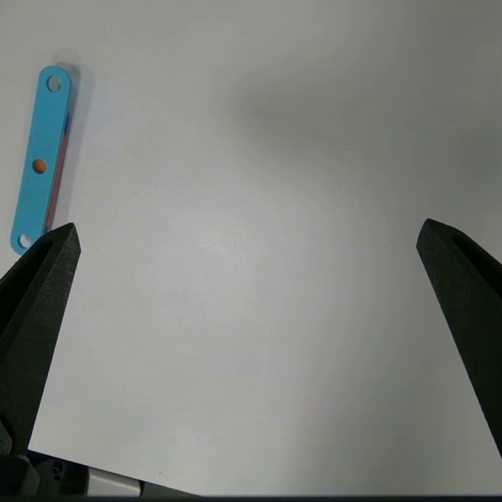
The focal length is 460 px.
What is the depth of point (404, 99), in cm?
24.9
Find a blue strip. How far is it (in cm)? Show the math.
Pixel: (51, 102)
Edge pixels: (25, 158), (59, 164)
Apparent size = √((59 - 25)² + (164 - 158)²) = 35 px
Physical size ≈ 2.2 cm
Distance = focal length · physical size / apparent size = 460 · 2.2 / 35 = 28.9 cm
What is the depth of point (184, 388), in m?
0.316
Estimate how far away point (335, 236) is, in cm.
27.3
